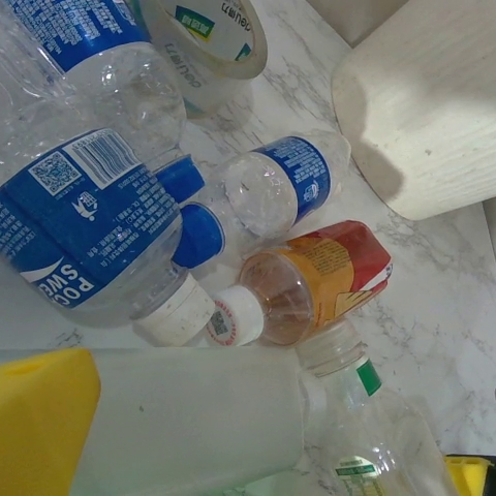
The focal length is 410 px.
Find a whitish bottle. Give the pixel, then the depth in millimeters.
x=174, y=424, 140 millimetres
